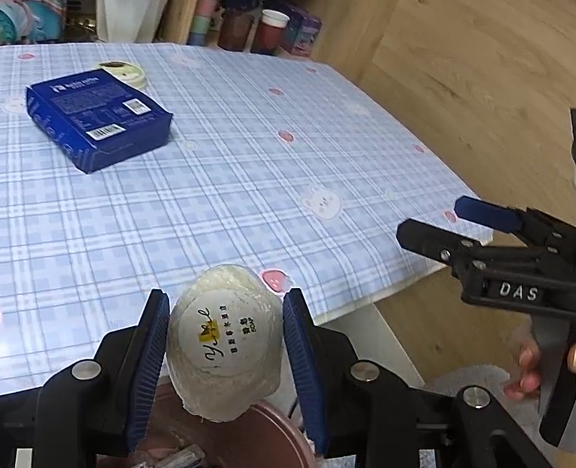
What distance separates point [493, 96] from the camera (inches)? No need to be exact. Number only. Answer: 29
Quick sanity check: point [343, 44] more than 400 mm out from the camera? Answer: Yep.
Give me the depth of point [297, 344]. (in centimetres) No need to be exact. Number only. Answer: 10
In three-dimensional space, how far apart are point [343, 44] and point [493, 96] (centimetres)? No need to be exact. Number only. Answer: 41
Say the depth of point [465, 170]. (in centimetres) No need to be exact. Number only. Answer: 82
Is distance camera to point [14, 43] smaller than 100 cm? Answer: Yep.
